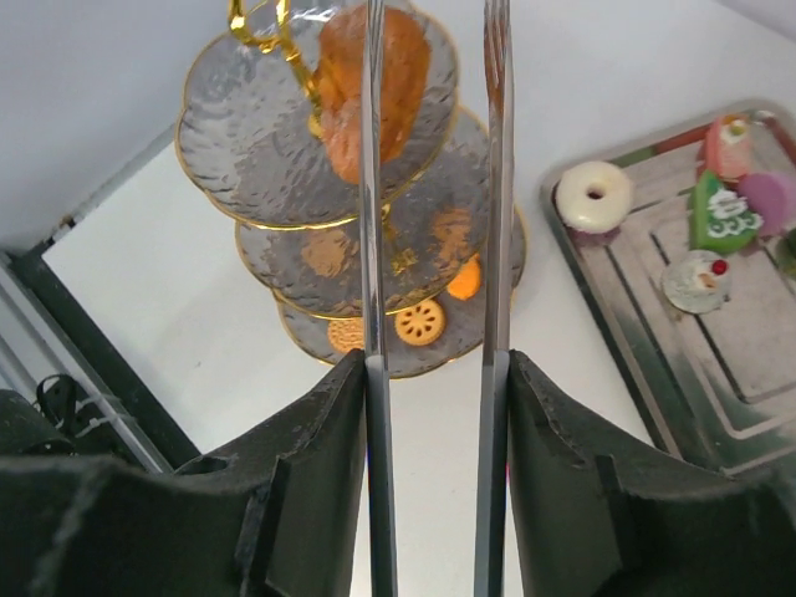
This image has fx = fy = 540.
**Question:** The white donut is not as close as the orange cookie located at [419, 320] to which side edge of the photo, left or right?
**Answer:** Left

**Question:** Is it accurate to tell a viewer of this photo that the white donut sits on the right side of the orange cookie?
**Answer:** Yes

